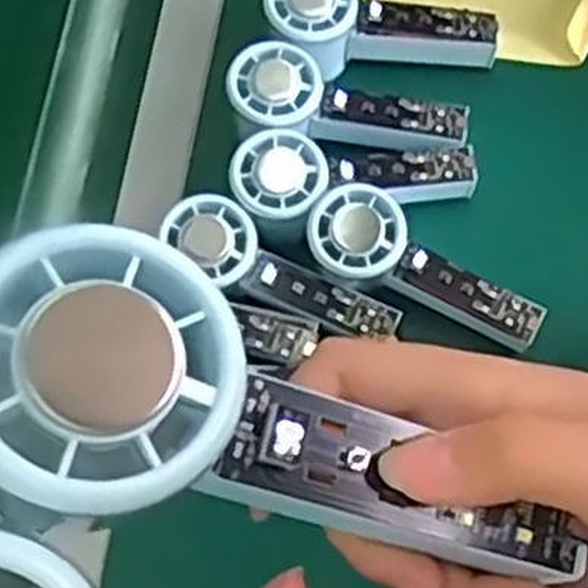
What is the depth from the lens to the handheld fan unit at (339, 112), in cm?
61.2
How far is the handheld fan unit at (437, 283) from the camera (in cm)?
58.8
